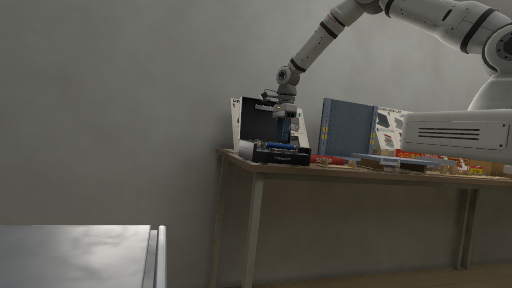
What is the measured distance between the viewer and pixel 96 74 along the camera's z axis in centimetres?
129.0

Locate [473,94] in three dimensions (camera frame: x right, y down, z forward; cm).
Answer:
(165.2, -37.6, 213.0)

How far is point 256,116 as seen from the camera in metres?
1.195

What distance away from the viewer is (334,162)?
4.105ft

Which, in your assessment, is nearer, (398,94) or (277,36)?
(277,36)

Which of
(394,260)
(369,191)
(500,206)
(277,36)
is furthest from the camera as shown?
(500,206)

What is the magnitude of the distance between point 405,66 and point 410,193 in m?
0.885

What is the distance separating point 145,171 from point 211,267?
618 millimetres

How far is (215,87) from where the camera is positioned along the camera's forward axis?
1.476m

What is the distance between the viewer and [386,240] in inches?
76.84

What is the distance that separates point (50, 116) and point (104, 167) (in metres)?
0.315

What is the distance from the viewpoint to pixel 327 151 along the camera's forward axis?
153.8 centimetres

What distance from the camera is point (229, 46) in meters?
1.484

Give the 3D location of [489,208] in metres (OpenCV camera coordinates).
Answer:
(1.911, 0.528, 2.295)

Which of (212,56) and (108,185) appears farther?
(212,56)

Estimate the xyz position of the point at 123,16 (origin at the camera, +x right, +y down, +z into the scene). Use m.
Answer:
(-0.618, -0.595, 1.309)

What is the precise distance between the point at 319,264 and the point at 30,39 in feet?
6.291

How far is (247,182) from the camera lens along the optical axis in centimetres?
157.6

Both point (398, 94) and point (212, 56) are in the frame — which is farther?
point (398, 94)

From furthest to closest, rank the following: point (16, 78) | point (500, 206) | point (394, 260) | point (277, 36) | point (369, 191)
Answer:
point (500, 206) → point (394, 260) → point (369, 191) → point (277, 36) → point (16, 78)

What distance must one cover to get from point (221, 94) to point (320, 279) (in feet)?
4.283

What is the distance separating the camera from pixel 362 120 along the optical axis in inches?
63.00

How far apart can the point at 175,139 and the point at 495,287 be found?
2.350 metres
